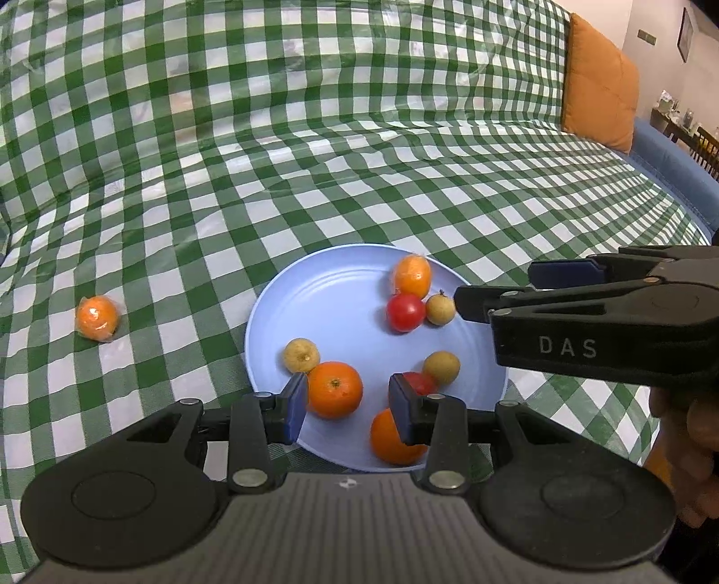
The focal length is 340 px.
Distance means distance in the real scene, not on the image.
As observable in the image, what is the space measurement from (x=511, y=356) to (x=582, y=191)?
63.3 cm

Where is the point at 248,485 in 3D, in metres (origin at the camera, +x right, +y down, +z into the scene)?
(-0.021, 0.037, 0.058)

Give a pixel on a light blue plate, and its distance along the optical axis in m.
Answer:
[333, 306], 0.283 m

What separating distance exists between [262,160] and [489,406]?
1.337ft

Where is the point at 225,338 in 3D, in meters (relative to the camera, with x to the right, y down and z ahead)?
(-0.103, 0.031, 0.262)

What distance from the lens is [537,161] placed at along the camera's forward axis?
57.5 centimetres

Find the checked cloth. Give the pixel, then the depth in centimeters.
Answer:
[315, 157], 43.9 centimeters

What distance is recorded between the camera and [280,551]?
41 millimetres

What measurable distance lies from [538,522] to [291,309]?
24.5 centimetres

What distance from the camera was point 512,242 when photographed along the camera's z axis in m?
0.382

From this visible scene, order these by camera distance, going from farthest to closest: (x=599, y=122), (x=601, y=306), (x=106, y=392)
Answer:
(x=599, y=122) > (x=106, y=392) > (x=601, y=306)

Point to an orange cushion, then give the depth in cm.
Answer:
[600, 84], 66.5 cm

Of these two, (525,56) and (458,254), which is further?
(525,56)

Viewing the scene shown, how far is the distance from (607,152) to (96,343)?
1.293 meters

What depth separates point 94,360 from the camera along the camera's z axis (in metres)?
0.223

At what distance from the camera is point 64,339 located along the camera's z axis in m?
0.225

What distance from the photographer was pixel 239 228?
339 mm

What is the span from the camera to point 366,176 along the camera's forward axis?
425mm

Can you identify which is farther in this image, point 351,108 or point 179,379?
point 351,108

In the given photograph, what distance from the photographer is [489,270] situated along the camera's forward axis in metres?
0.344
